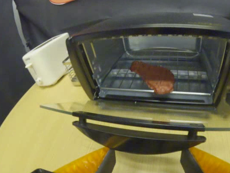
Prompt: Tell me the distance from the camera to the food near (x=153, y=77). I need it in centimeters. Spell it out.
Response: twenty-seven centimetres

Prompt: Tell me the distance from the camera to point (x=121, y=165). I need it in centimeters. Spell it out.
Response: twenty centimetres

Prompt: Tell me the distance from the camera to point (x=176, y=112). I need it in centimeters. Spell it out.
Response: twenty-six centimetres

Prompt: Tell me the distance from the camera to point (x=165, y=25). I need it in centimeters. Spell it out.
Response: sixteen centimetres

